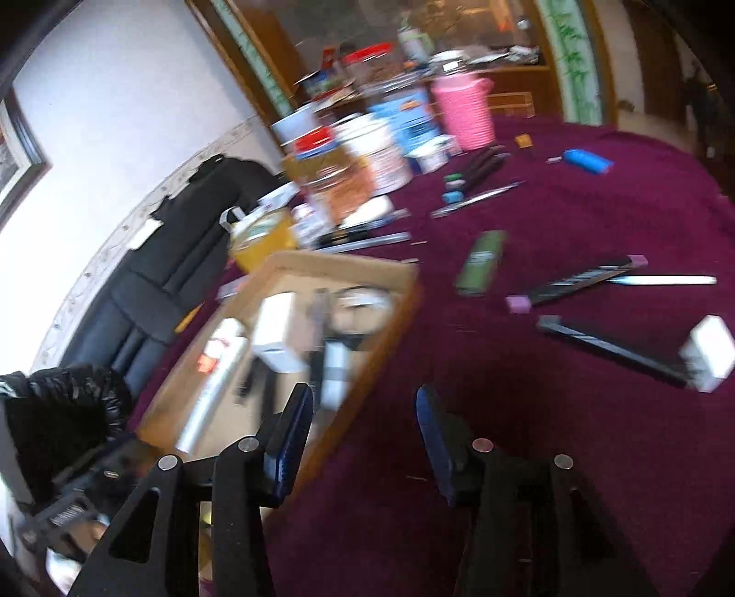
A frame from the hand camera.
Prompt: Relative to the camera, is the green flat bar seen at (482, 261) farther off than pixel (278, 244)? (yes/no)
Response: No.

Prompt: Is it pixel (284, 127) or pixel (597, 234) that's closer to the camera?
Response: pixel (597, 234)

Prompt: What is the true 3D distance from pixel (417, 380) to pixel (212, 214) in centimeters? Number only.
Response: 130.3

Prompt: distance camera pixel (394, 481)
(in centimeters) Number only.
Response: 16.0

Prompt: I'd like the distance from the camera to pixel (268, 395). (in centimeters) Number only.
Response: 22.7

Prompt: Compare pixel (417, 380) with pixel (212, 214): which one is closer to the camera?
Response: pixel (417, 380)

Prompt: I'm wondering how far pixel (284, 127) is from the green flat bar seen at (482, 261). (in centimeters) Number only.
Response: 38.9

